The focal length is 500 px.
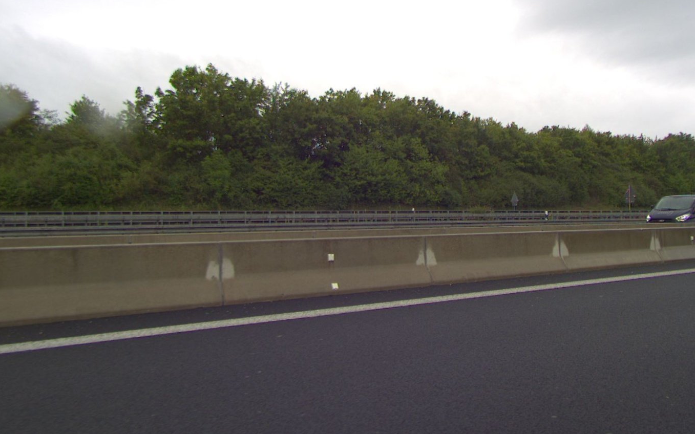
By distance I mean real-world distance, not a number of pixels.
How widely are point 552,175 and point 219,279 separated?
65.4 meters

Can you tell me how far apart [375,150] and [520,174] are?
21.3 metres

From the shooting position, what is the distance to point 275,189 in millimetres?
47324

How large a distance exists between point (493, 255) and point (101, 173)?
39.7 meters

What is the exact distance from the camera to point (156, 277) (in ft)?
21.1

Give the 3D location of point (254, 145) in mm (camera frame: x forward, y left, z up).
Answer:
(49048, 9028, 6704)

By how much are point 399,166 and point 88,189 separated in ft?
96.2

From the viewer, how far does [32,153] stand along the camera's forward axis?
1623 inches

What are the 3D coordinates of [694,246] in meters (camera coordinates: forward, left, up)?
(13.02, -9.03, -0.73)

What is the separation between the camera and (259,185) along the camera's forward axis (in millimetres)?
46912

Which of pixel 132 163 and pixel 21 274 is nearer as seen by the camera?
pixel 21 274

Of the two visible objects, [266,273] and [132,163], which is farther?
[132,163]

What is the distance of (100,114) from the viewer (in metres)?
50.9

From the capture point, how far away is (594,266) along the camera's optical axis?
10528mm

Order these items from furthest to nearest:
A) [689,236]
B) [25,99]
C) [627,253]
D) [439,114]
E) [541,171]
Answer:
1. [439,114]
2. [541,171]
3. [25,99]
4. [689,236]
5. [627,253]

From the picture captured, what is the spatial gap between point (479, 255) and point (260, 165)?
40.1 metres

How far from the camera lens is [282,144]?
48542 millimetres

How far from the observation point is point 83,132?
1761 inches

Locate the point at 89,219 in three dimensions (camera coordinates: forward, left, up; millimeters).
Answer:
(22453, 11358, -102)

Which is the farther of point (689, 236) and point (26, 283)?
point (689, 236)

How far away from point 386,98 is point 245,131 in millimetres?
22018

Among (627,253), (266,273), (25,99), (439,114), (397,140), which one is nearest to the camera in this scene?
(266,273)

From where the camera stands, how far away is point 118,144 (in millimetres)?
44653
